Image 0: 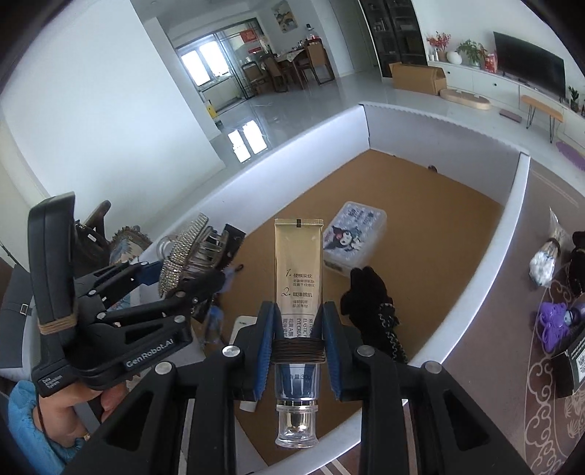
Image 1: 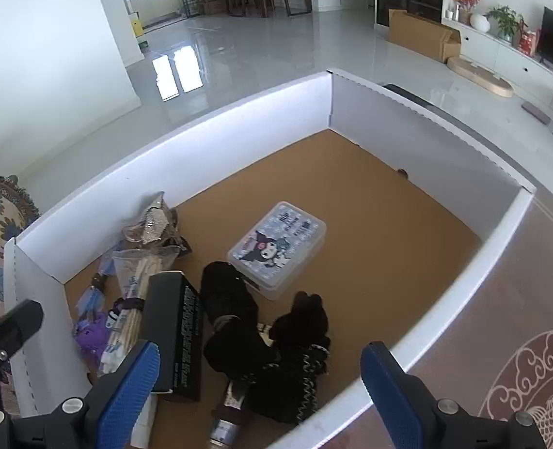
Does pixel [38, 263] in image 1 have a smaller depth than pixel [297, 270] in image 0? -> No.
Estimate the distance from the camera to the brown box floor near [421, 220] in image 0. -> 25.0 cm.
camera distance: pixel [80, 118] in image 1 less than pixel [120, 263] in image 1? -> No.
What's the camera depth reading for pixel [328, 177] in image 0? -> 36.1 cm.
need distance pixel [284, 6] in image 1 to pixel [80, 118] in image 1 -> 321.4 cm.
